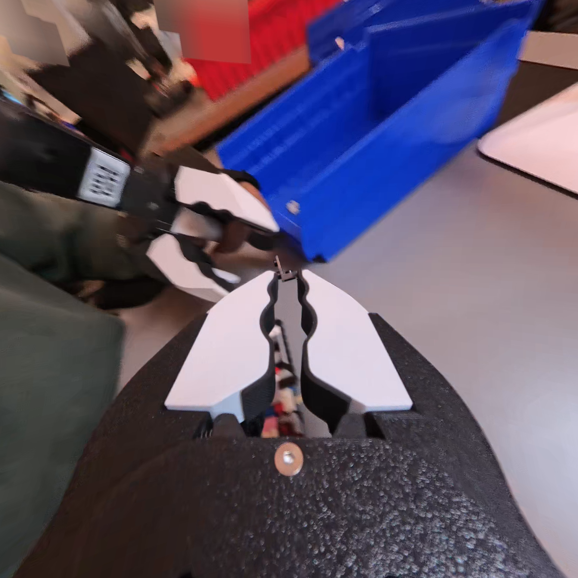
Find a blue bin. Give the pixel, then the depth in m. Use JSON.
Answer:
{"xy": [375, 141], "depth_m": 0.201}

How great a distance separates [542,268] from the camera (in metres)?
0.189

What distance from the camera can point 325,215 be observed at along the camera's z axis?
0.225m

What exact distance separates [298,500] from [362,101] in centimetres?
49.6

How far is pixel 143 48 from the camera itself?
5.804ft

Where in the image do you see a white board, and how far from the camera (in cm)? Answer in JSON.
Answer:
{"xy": [538, 141], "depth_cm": 24.9}

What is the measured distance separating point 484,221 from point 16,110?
349mm

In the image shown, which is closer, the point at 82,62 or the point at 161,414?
the point at 161,414

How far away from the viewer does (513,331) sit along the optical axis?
17.4cm

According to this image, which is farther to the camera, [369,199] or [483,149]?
[483,149]

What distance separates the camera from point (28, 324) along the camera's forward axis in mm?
263

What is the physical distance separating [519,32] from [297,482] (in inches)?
14.73

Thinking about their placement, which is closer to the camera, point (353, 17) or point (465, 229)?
point (465, 229)

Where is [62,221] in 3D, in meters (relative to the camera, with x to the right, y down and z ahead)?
(-0.317, -0.094, 0.340)

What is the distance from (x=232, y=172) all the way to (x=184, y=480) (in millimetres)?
209

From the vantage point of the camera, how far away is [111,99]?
3.011ft

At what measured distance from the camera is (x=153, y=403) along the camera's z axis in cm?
6.4

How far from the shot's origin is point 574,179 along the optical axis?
8.39 inches

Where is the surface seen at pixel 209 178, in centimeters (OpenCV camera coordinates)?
(-5.5, -7.7, 16.8)
